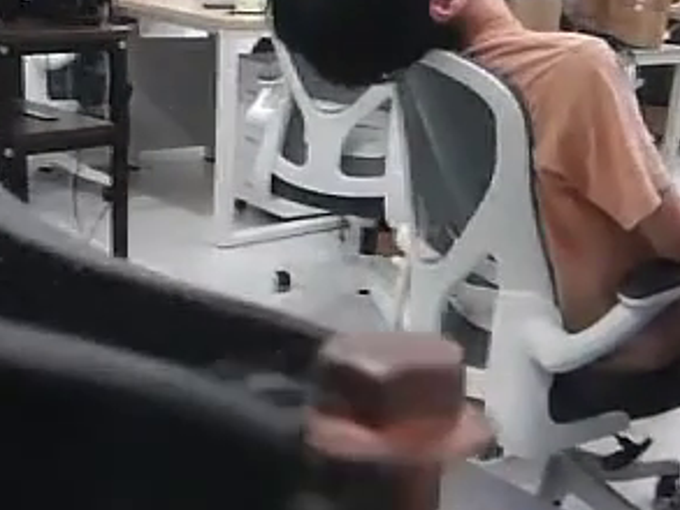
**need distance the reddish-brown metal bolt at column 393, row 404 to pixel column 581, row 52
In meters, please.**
1.448 meters

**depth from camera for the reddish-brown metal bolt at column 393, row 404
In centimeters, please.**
10.9 centimeters

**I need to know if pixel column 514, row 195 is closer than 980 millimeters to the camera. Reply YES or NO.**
NO

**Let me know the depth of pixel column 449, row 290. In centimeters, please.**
170.3 centimeters

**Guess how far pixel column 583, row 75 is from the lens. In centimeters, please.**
149.5 centimeters

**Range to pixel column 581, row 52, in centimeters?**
149.5 centimeters

